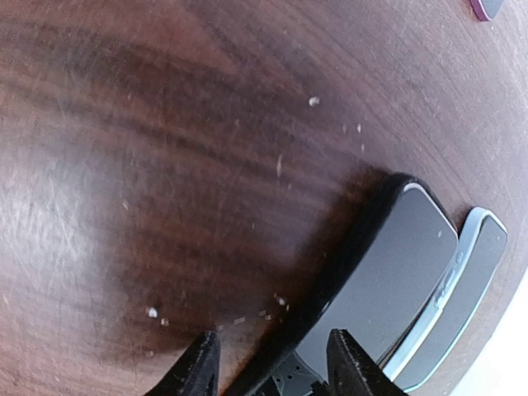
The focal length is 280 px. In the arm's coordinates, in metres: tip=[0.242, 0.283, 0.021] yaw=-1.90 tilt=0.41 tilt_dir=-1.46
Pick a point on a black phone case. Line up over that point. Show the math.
Black phone case: at (279, 344)
Where the gripper would land: (260, 325)
Error right in the image ≈ 0.006 m
Error up in the image ≈ -0.009 m
Image right, in the arm's axes = (cos(yaw), sin(yaw)) = (cos(-1.90), sin(-1.90)) = (-0.323, -0.946)
Image up, in the arm's axes = (-sin(yaw), cos(yaw)) = (0.946, -0.323)
Move = error right × image right + error up × image up = 0.006 × (-0.323, -0.946) + (-0.009) × (0.946, -0.323) = (-0.010, -0.003) m
Goal = tip + move = (0.242, 0.283) + (-0.010, -0.003) = (0.232, 0.280) m
Distance to move = √((-0.010)² + (-0.003)²) = 0.010 m
Lined up before the move (within 0.02 m)? 0.010 < 0.02, so yes
